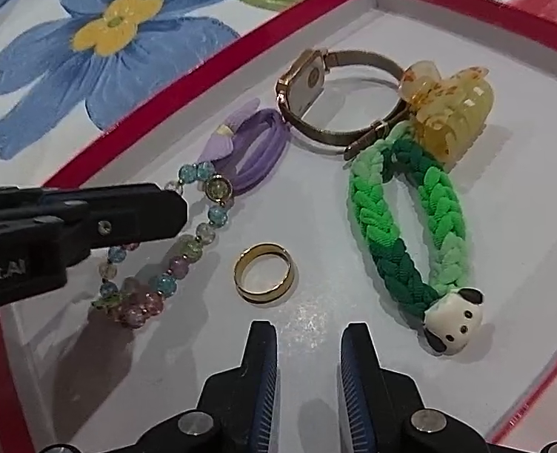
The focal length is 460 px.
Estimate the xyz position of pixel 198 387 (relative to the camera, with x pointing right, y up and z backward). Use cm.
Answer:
(-2.9, -5.7, -15.3)

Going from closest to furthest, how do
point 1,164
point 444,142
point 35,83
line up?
point 444,142, point 1,164, point 35,83

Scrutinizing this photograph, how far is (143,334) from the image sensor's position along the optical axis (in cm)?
17.2

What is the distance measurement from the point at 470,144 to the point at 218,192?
0.110 metres

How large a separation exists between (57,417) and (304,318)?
11.1 centimetres

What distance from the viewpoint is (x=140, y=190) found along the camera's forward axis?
6.38 inches

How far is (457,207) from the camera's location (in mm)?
150

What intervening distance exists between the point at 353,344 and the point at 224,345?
0.212 ft

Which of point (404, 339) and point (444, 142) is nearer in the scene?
point (404, 339)

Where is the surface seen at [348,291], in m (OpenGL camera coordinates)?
(0.024, -0.023, -0.157)

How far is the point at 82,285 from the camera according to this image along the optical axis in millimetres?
196

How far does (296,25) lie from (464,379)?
20.3 centimetres

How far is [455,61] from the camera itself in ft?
0.671

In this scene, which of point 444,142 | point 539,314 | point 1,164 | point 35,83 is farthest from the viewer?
point 35,83

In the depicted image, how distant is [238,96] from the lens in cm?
23.3

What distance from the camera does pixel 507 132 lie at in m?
0.172

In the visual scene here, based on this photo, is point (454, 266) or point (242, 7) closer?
point (454, 266)

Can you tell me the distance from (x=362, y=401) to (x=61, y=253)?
0.260ft

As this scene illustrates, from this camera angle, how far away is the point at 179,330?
16.9cm

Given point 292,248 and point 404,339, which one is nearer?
point 404,339

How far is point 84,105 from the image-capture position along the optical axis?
0.262 meters

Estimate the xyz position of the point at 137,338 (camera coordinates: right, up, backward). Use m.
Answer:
(-0.056, -0.044, -0.172)

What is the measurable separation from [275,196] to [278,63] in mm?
89
